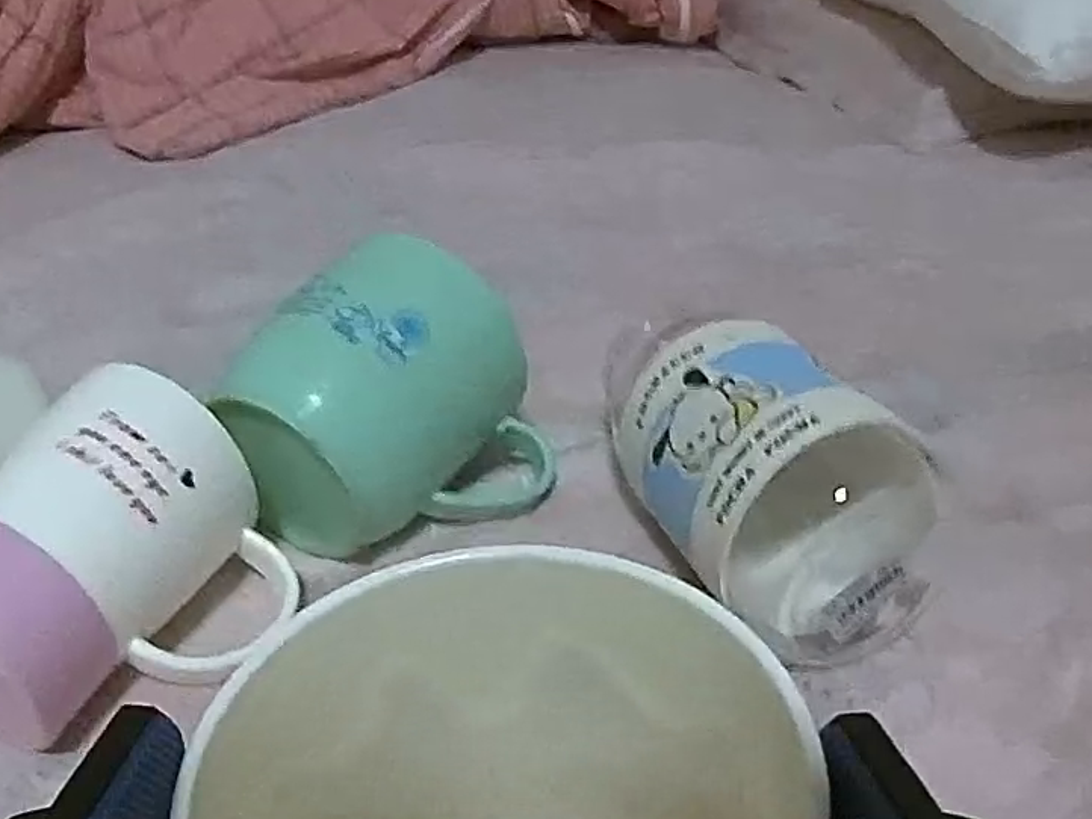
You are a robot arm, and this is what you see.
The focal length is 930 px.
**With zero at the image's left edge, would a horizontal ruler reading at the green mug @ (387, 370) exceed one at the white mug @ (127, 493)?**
yes

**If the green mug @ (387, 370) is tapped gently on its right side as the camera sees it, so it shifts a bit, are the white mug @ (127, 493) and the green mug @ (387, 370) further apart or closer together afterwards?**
closer together

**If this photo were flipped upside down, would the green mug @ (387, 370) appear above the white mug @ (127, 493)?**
no

